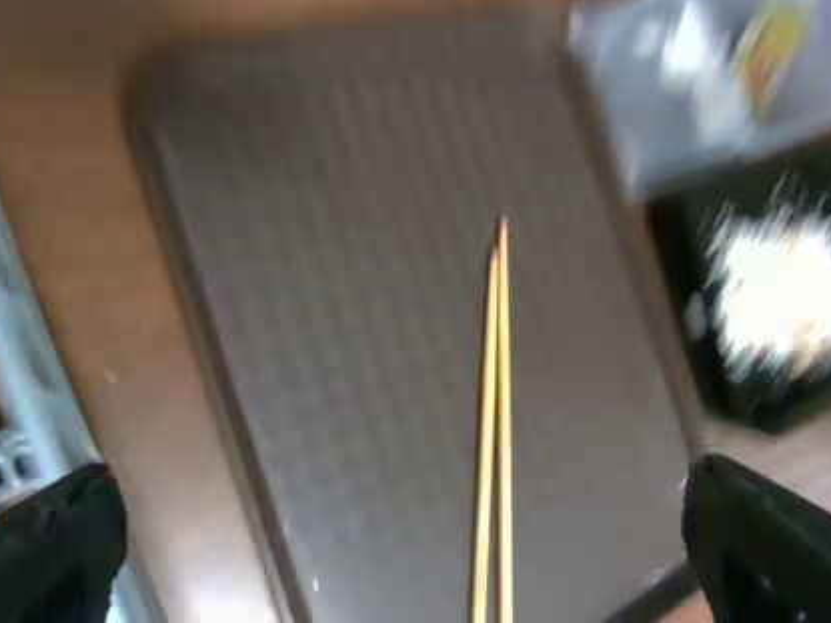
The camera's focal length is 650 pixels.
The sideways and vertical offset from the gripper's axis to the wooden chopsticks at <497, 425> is 6.2 cm to the right and 19.2 cm down.
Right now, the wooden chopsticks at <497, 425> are 31.6 cm from the gripper tips.
